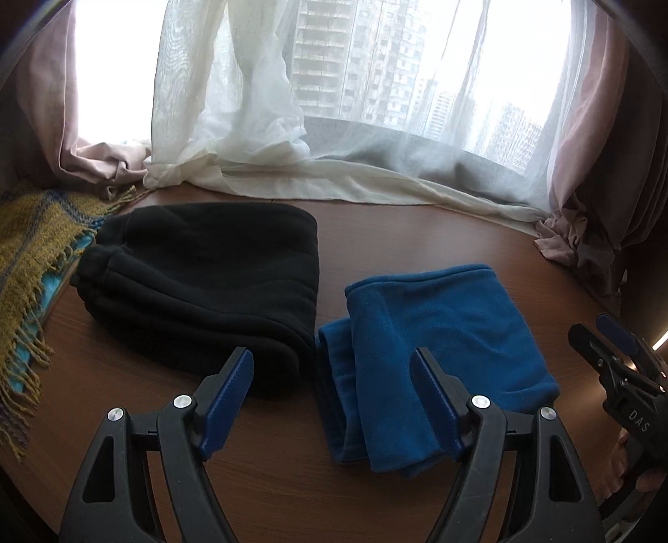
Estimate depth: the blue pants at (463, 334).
20.4 centimetres
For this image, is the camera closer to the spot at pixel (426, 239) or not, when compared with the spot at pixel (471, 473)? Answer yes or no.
No
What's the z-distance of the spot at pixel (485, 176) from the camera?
49.2 centimetres
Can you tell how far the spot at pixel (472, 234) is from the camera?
42.6 centimetres
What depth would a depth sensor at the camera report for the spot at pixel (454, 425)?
6.4 centimetres
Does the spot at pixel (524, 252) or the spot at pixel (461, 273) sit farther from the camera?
The spot at pixel (524, 252)
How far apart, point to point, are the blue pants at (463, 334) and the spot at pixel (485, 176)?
48.6 centimetres
